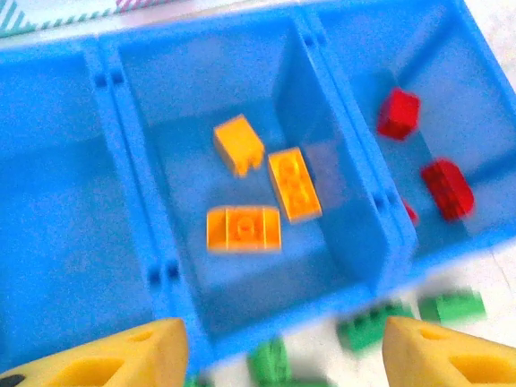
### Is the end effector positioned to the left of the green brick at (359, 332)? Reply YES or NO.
YES

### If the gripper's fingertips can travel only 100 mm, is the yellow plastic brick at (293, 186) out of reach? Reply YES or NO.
YES

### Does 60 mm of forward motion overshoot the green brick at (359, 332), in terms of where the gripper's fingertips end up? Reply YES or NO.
NO

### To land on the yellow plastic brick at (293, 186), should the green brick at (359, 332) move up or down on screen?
up

